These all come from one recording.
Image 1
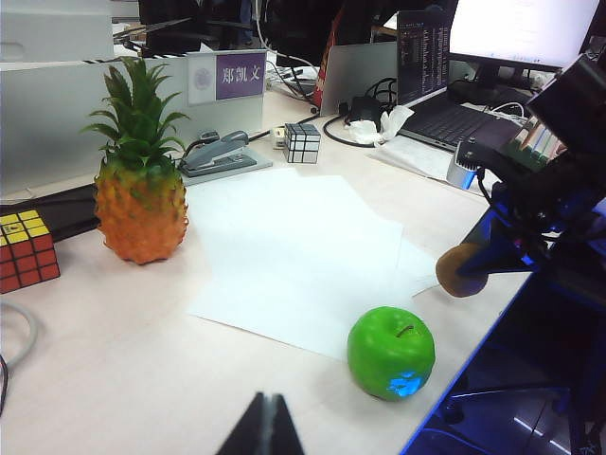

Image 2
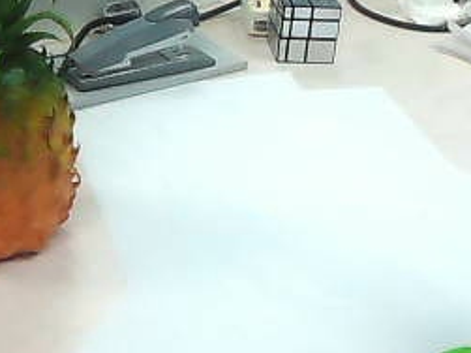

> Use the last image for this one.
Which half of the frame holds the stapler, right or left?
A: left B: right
A
